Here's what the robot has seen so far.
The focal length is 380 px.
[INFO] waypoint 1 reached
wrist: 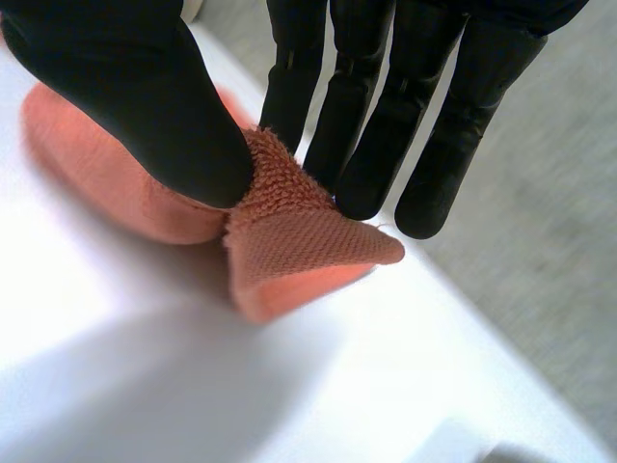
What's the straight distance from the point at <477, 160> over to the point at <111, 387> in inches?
roughly 19.7 in
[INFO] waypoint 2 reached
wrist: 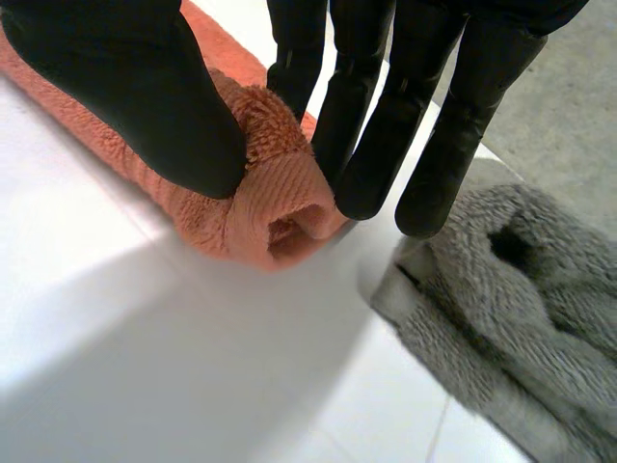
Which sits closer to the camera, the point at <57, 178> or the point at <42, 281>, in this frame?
The point at <42, 281> is closer.
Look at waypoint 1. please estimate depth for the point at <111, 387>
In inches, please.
The depth is 6.5 in.
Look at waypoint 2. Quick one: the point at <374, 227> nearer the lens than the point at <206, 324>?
nope
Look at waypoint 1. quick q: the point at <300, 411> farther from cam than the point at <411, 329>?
nope
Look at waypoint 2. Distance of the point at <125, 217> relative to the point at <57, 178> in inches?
Somewhere around 1.1 in.
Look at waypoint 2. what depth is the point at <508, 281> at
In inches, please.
The depth is 6.1 in.
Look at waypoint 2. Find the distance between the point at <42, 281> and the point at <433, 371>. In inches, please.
Looks like 6.4 in.
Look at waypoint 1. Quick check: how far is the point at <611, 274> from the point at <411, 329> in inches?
They're about 11.3 in apart.
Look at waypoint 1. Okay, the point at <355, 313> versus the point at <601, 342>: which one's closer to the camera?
The point at <355, 313>, by the look of it.
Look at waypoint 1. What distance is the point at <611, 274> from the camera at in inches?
I'd estimate 17.9 in.
